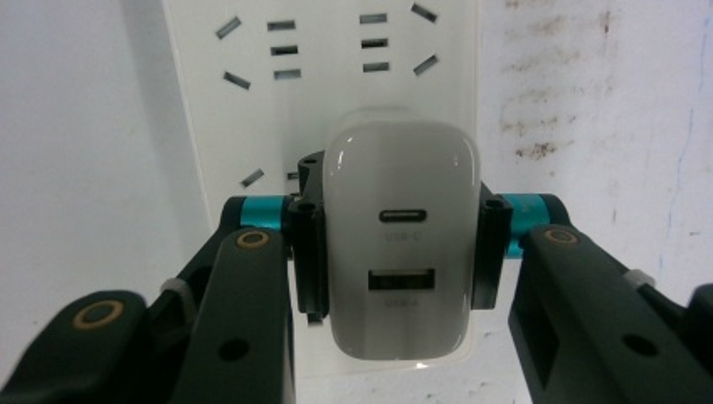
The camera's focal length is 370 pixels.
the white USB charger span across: 1.2 inches
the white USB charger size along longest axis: 2.1 inches
